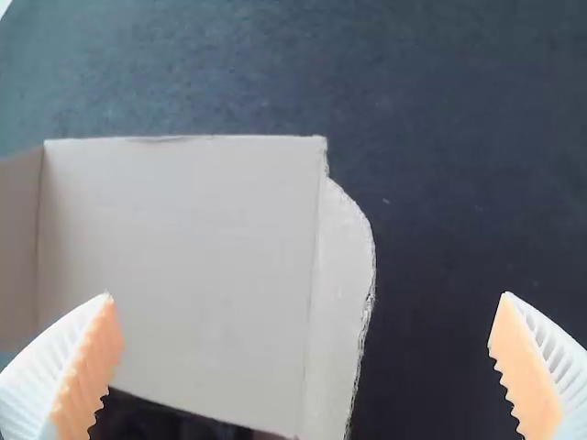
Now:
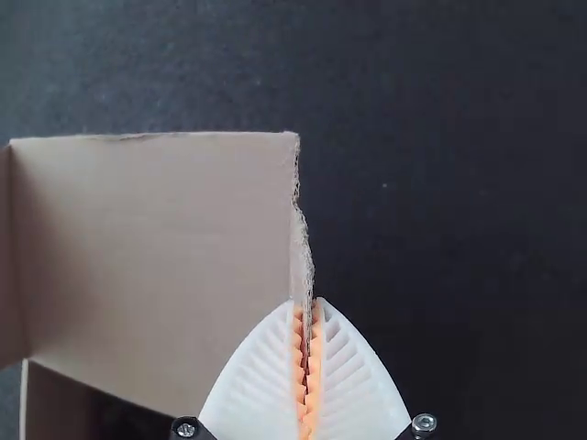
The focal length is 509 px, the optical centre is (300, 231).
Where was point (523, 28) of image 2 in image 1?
[515, 55]
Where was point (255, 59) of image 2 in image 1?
[261, 81]
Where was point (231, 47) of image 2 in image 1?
[238, 69]
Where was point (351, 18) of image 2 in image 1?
[353, 45]
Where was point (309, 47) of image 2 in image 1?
[313, 71]
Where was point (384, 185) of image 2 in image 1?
[384, 199]
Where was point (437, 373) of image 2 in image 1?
[436, 376]
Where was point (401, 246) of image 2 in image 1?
[400, 256]
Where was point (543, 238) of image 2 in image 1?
[535, 248]
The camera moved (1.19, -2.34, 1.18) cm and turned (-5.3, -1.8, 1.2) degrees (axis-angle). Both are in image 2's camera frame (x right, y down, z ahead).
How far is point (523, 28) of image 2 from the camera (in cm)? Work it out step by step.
In image 1: (515, 55)
Lens distortion: too large to triangulate
Depth by eye ≈ 30.2 cm
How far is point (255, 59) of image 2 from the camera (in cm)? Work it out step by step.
In image 1: (261, 81)
Lens distortion: too large to triangulate
Depth by eye ≈ 36.1 cm
